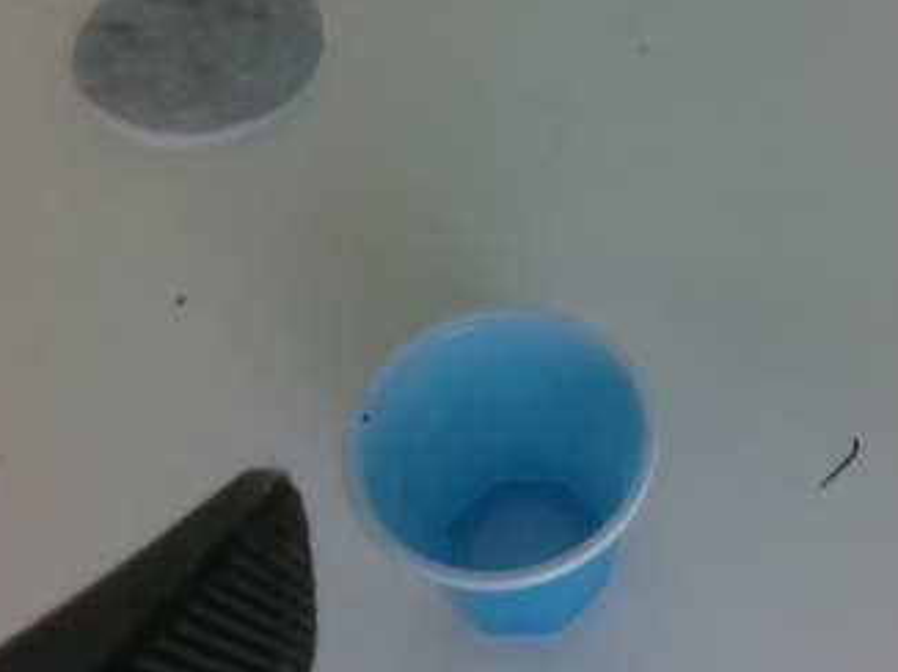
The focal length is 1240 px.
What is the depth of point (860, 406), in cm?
37.1
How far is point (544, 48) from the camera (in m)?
0.461
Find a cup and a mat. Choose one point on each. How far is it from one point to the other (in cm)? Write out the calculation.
Cup: pixel (502, 464), depth ≈ 34.5 cm
Mat: pixel (199, 53), depth ≈ 45.4 cm
Offset in the image plane ≈ 17.6 cm
Depth offset = 45.4 - 34.5 = 10.9 cm
Straight-line distance = √(offset in the image plane² + depth offset²) = √(17.6² + 10.9²) = 20.7 cm
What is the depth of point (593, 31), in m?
0.465
